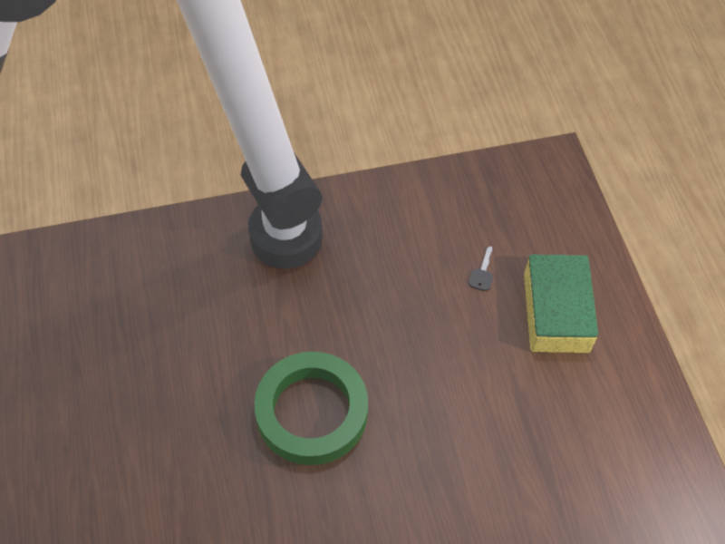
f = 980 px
The key located at <482, 275> is how far from the camera? Approx. 107.0 cm.
Kindly provide the distance between the key located at <482, 275> and the spot at pixel <555, 342>. Approx. 11.6 cm.
Taking the spot at pixel <26, 278> as the reference, how far behind it is the spot at pixel <188, 45> in depth? Approx. 112.9 cm.
